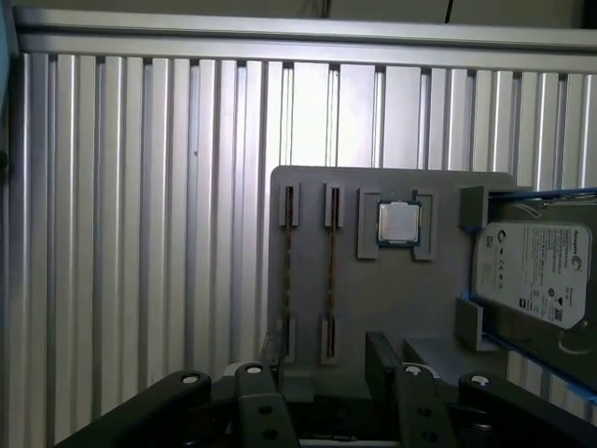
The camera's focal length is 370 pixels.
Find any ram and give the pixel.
(328,271)
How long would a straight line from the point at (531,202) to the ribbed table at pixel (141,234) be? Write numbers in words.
two hundred ninety-six millimetres
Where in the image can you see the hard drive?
(532,271)
